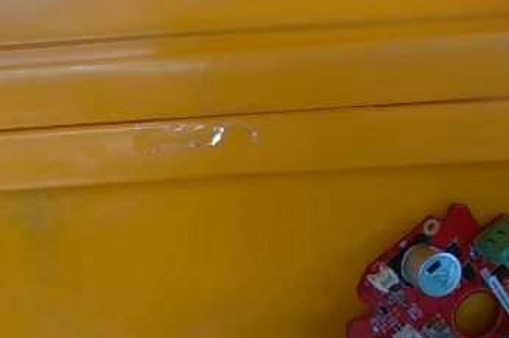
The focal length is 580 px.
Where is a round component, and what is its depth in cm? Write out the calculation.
Pixel: (433, 272)
Opposite edges: (424, 291), (437, 250)
Apparent size = sqrt((437 - 424)^2 + (291 - 250)^2) = 43 px
Actual size ≈ 1.5 cm
Depth = focal length * actual size / apparent size = 580 * 1.5 / 43 = 20.2 cm
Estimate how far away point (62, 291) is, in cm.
22.7
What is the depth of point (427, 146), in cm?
14.4
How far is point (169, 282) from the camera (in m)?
0.225
